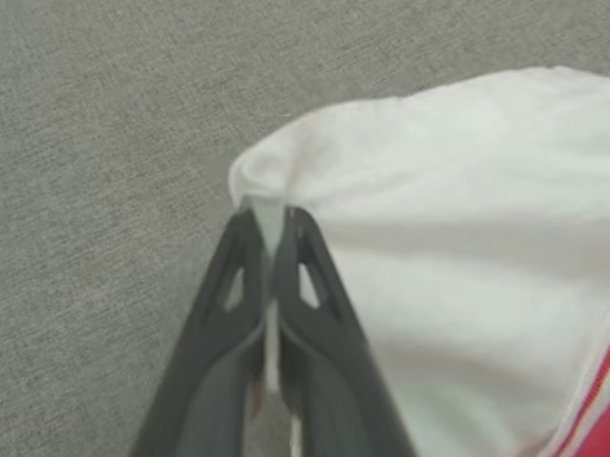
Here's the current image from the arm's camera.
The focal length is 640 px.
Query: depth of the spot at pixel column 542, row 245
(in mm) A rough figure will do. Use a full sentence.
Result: The spot at pixel column 542, row 245 is at a depth of 148 millimeters.
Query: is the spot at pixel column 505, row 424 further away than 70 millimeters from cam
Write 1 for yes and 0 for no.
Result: 1
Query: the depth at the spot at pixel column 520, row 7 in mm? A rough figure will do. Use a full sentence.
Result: From the viewpoint of this photo, the spot at pixel column 520, row 7 is 259 millimeters away.
